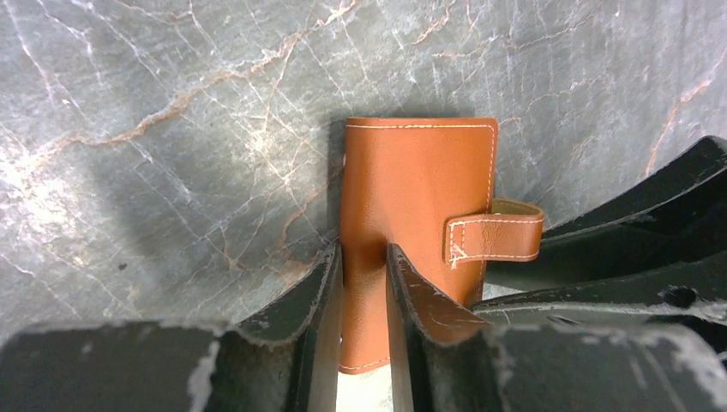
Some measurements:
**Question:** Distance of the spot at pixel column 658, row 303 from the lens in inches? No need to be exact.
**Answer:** The estimated depth of the spot at pixel column 658, row 303 from the camera is 5in.

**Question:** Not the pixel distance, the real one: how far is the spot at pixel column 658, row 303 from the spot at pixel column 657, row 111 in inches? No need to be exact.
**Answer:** Straight-line distance, the spot at pixel column 658, row 303 to the spot at pixel column 657, row 111: 8in.

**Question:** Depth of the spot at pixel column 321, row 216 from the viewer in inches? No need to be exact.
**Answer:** Relative to the camera, the spot at pixel column 321, row 216 sits at a depth of 6in.

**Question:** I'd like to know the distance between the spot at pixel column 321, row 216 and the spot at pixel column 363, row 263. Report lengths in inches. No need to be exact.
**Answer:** From the spot at pixel column 321, row 216 to the spot at pixel column 363, row 263 it is 1in.

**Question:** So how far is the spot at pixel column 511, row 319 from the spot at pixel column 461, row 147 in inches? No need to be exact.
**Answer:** The actual distance between the spot at pixel column 511, row 319 and the spot at pixel column 461, row 147 is close to 3in.

